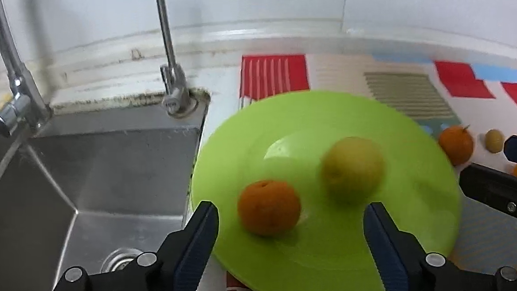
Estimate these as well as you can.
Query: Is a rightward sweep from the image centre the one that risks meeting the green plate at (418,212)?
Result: Yes.
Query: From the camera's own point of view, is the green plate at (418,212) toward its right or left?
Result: Right.
